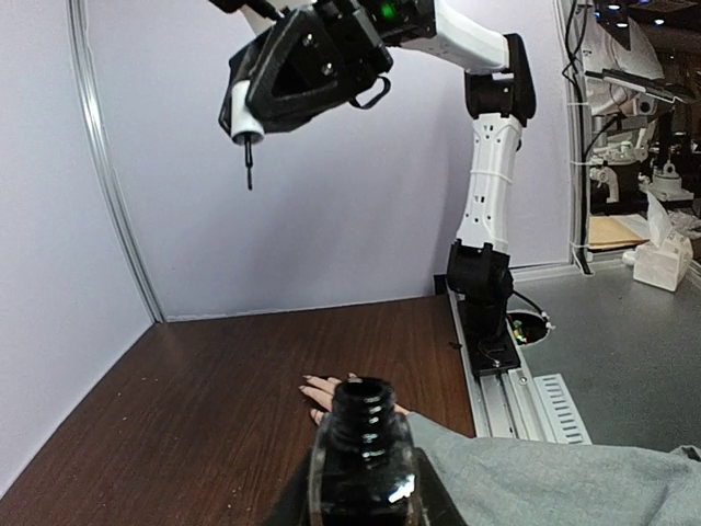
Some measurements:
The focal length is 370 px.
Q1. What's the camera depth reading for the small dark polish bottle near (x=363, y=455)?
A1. Around 63 mm.

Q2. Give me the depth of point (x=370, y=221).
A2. Around 715 mm.

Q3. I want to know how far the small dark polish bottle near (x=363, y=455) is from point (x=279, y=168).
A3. Around 690 mm.

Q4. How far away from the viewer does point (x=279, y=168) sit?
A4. Around 690 mm.

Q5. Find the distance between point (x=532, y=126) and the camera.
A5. Around 608 mm.

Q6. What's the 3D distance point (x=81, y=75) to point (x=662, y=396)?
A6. Around 1235 mm.

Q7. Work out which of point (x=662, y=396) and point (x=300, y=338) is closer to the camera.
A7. Point (x=662, y=396).

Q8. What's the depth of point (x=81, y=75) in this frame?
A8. Around 607 mm.

